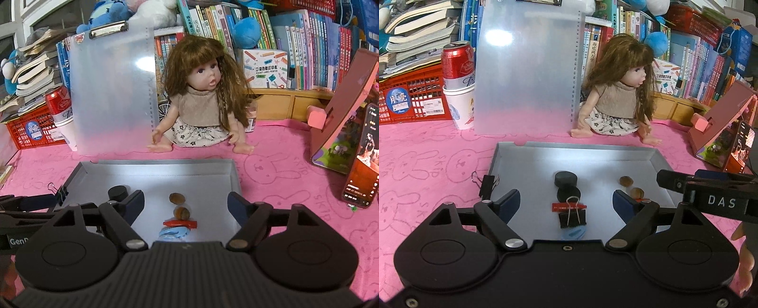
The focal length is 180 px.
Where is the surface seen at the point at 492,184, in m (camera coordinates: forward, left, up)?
(0.203, 0.093, -0.044)

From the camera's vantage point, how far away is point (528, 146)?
28.3 cm

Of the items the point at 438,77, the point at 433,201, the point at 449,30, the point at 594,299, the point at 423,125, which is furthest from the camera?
the point at 423,125

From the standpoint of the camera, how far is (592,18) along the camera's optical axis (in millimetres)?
321

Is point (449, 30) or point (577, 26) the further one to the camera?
point (577, 26)

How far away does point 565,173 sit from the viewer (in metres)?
0.267

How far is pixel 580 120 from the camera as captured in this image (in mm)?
364

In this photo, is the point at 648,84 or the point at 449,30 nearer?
the point at 449,30

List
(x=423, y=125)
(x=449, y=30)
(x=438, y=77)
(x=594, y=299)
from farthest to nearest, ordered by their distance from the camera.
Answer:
(x=423, y=125)
(x=438, y=77)
(x=449, y=30)
(x=594, y=299)

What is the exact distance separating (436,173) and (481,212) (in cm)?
23.3

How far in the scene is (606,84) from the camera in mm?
354

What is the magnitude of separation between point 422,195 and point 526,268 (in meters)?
0.259

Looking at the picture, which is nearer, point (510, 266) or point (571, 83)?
point (510, 266)

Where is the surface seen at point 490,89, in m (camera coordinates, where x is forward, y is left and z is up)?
(0.309, 0.149, 0.116)

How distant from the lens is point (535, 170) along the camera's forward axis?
0.899ft

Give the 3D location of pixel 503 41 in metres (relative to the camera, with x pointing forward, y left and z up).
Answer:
(0.288, 0.128, 0.214)

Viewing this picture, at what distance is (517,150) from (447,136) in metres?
0.174

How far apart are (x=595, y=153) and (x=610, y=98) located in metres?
0.142

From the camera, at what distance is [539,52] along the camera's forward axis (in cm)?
32.0

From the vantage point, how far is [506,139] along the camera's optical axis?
33.1cm

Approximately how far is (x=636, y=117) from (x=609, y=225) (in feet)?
0.868

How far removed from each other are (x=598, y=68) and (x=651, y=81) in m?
0.139

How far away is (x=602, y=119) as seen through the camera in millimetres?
407
